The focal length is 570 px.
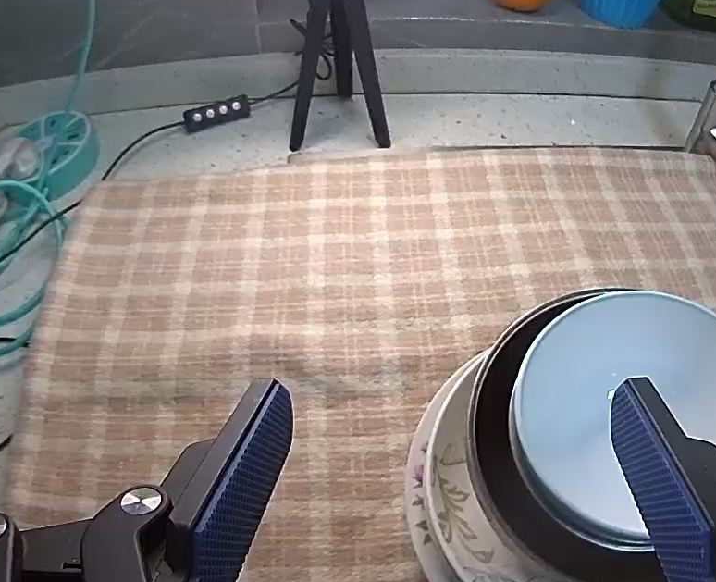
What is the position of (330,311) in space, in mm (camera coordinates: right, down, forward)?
(-18, 13, 374)

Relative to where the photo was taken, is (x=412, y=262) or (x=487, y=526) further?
(x=412, y=262)

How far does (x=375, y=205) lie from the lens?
0.43 meters

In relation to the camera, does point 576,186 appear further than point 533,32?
No

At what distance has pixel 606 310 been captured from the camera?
0.738ft

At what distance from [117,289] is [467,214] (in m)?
0.27

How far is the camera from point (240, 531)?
9.2 cm

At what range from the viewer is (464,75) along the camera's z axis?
0.56m

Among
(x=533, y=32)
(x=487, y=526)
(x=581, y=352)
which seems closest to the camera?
(x=581, y=352)

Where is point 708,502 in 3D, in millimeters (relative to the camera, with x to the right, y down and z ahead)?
(52, 34, 71)

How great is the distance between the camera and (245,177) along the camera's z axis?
17.98 inches

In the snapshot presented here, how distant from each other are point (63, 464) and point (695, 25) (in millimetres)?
737

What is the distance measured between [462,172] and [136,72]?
367mm

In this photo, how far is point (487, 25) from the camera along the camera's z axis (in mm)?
525

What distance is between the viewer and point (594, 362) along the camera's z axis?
220mm

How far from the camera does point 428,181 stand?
1.475ft

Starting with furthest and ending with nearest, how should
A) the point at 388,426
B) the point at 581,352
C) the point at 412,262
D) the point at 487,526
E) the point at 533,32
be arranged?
the point at 533,32, the point at 412,262, the point at 388,426, the point at 487,526, the point at 581,352

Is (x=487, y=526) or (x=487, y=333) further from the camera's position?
(x=487, y=333)

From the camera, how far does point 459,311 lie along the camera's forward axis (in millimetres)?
372

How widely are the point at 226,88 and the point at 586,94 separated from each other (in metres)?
0.40

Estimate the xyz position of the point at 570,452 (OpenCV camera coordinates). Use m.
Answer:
(0.076, 0.061, 0.194)

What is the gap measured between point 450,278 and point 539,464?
0.21 m

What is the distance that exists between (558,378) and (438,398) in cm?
9.8
